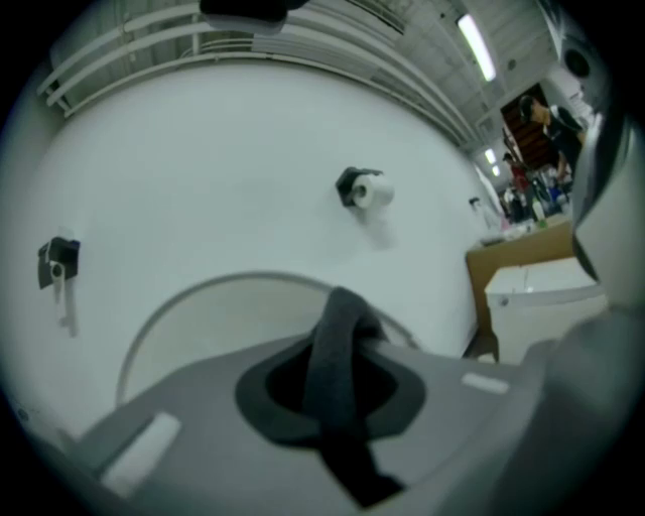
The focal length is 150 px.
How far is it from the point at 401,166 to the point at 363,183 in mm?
551

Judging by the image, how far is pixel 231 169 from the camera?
0.380m

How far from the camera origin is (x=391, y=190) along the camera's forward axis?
0.428m

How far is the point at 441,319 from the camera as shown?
22.88 inches

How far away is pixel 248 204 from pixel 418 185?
90.8 cm

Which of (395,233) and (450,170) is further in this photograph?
(450,170)

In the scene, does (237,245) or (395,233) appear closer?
(237,245)

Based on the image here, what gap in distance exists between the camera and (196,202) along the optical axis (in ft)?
1.066

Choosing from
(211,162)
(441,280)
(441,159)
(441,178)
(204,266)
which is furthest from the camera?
(441,159)

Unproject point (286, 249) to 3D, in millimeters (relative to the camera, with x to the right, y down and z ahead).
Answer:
(-97, -25, 393)

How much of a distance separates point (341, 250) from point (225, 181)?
40.0cm

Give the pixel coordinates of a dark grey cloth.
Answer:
[339, 353]

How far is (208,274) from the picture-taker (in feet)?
1.006

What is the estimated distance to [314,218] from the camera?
1.465 feet

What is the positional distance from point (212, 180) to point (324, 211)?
350mm

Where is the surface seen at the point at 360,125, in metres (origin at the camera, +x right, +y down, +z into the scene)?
(0.217, -0.785, 0.709)

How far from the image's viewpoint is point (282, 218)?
40.9cm

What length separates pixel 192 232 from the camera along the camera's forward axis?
31.0 cm
